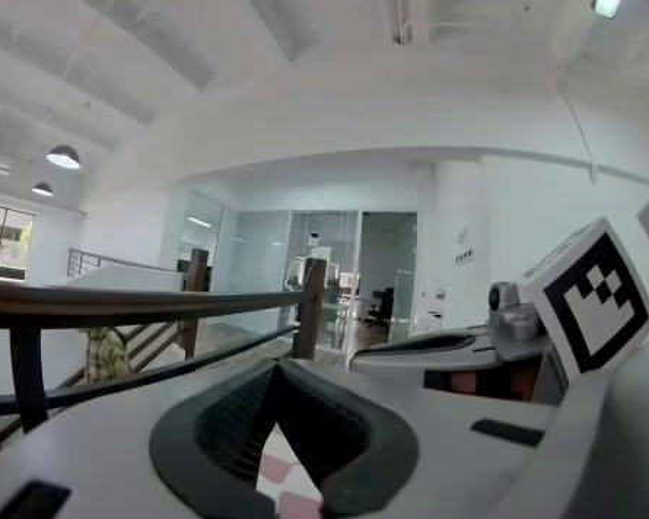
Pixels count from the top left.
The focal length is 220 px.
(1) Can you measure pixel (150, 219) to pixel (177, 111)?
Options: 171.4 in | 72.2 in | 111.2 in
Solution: 72.2 in
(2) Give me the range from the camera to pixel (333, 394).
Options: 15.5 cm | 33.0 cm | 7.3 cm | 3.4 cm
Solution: 7.3 cm
